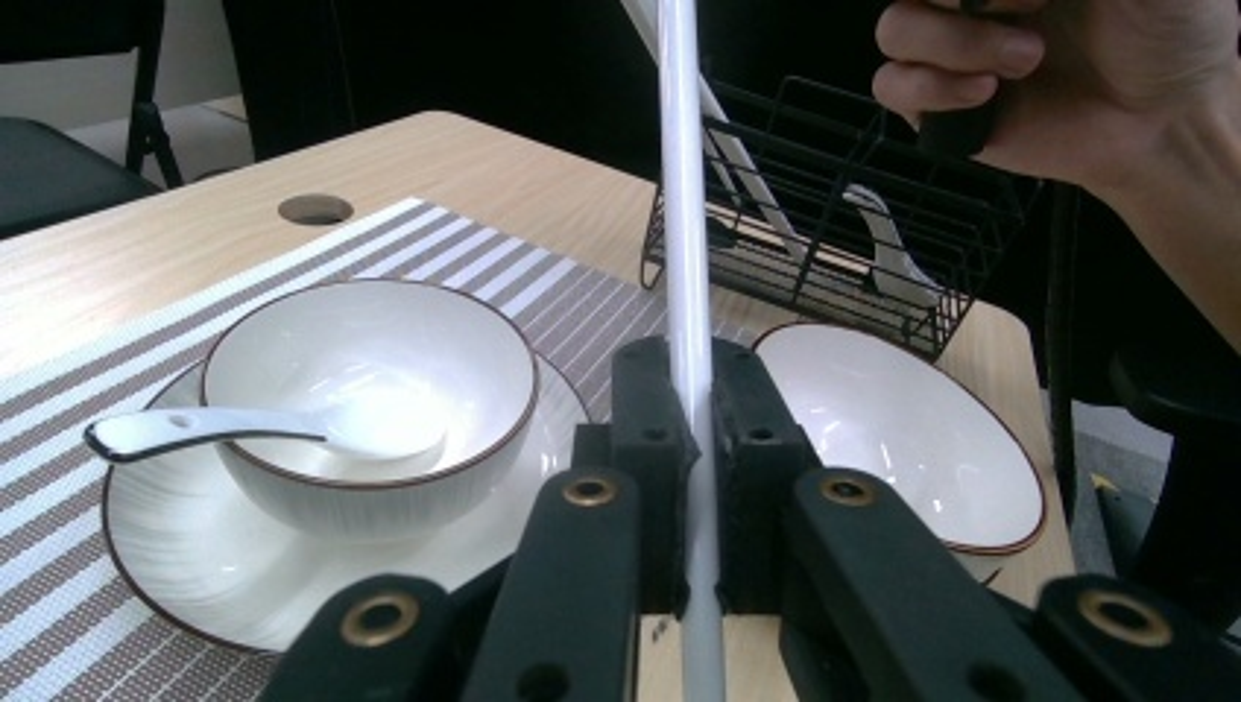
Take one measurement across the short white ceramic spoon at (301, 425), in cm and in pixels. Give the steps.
Actual size ≈ 12.0 cm
Endpoints: (89, 428), (443, 424)
Apparent size = √((443 - 89)² + (428 - 424)²) = 354 px
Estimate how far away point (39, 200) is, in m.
0.79
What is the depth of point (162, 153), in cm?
87.6
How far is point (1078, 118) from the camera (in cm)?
22.7
